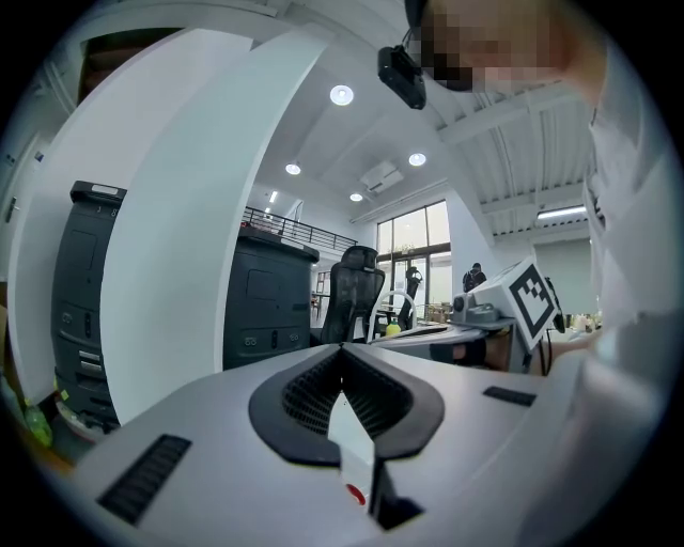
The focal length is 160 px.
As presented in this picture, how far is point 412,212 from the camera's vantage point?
6.306m

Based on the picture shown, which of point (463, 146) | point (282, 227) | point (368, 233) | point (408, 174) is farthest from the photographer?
point (368, 233)

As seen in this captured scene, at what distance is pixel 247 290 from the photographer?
599mm

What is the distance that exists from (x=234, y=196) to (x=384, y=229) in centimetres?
789.2

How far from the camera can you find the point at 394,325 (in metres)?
0.624

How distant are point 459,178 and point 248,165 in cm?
274.1

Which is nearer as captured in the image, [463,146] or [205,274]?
[205,274]

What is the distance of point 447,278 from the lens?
4724 mm

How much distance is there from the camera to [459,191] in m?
2.020

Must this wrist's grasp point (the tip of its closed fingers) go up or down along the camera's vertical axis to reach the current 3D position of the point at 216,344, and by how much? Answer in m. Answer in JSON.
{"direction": "down", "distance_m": 0.070}

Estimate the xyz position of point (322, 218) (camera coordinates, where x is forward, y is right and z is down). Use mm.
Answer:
(6892, -820, -2274)

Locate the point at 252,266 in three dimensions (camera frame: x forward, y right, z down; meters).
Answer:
(0.625, -0.369, -0.013)

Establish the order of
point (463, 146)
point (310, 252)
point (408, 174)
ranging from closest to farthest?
point (310, 252), point (463, 146), point (408, 174)

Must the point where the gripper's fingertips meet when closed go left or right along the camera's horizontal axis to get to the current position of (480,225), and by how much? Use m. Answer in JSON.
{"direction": "right", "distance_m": 3.086}

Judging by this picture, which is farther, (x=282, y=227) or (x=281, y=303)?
(x=282, y=227)

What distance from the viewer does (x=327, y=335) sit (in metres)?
1.014

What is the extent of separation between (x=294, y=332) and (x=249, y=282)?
336 mm

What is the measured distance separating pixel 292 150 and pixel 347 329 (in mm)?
5433

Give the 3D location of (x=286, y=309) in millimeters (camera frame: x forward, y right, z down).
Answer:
(735, -257, 190)

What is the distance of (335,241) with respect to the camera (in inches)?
292.21

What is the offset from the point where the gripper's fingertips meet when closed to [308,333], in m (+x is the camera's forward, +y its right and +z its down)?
(0.723, -0.185, 0.298)

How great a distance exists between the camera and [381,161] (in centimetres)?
453.2

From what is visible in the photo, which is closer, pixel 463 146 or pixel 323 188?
pixel 463 146

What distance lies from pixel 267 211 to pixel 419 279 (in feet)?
21.047

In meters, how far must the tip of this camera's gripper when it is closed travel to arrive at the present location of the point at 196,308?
0.237

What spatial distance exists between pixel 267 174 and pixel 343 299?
6127 mm

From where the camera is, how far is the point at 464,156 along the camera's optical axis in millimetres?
1636
